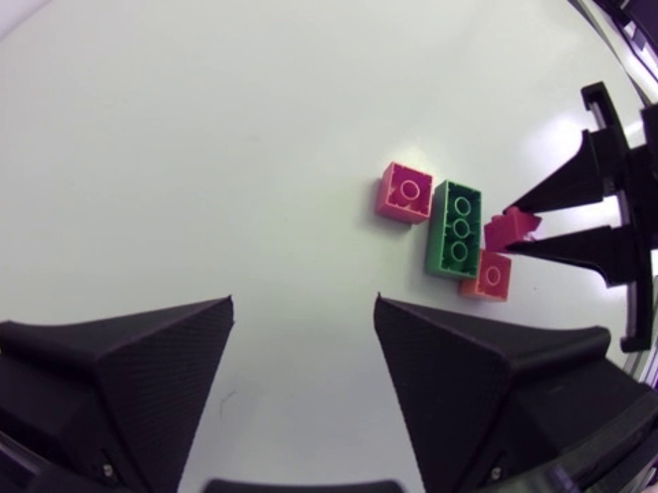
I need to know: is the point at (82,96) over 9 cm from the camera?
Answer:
Yes.
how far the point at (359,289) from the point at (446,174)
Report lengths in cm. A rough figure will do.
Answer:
Roughly 11 cm in a straight line.
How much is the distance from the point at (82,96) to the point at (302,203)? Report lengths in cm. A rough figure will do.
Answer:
roughly 22 cm
